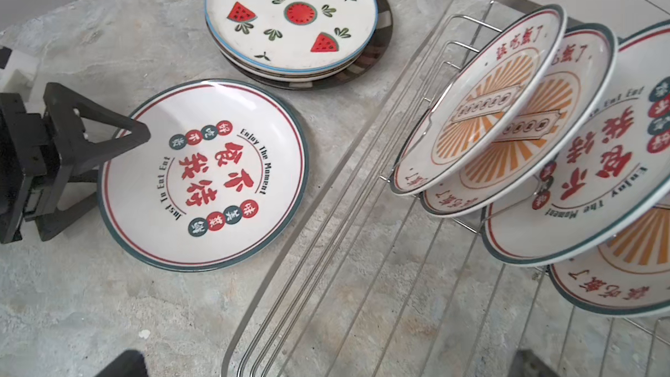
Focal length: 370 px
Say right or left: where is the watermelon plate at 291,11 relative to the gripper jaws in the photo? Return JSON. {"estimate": "left"}
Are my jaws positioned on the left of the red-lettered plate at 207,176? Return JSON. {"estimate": false}
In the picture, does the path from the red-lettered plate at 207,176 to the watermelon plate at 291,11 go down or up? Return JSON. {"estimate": "up"}
